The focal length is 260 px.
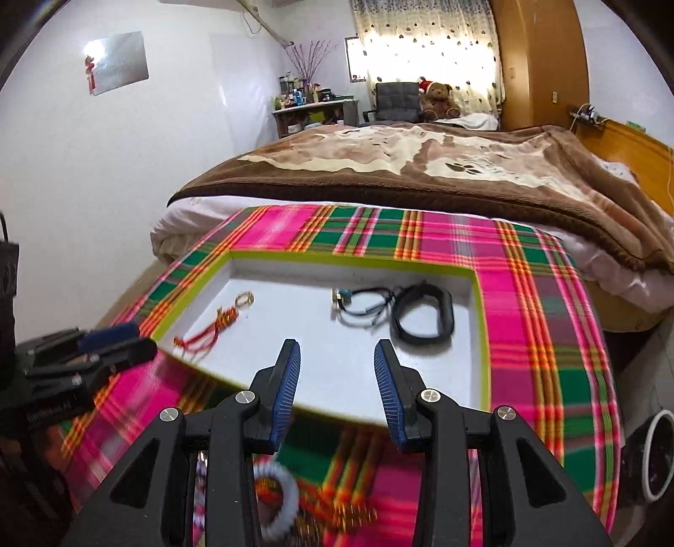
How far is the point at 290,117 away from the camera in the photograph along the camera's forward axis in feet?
7.161

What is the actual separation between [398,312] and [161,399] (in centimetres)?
23.0

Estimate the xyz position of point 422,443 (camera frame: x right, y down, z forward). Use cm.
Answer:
(2.6, 4.8, 6.3)

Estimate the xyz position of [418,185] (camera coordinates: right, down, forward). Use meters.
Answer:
(0.172, -0.200, 0.488)

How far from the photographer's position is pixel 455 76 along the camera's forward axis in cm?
164.7

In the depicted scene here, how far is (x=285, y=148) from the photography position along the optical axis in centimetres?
98.4

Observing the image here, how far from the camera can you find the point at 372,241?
12.90 inches

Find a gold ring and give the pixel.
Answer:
(244,300)

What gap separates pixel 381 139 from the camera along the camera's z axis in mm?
1078

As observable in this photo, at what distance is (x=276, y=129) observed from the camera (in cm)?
217.1

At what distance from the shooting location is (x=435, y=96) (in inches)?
69.51

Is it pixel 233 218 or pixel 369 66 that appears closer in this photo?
pixel 233 218

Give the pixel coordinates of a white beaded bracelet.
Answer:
[279,500]

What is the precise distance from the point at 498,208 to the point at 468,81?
2307 millimetres

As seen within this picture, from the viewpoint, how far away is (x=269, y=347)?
0.710 feet

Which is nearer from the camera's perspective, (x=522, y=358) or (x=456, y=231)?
(x=522, y=358)

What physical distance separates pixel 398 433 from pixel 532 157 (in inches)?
56.07

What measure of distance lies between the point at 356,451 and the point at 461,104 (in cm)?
267.5

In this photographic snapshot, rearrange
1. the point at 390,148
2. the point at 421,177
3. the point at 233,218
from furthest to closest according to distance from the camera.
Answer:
the point at 390,148 > the point at 421,177 > the point at 233,218

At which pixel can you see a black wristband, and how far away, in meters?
[423, 317], 0.220 meters
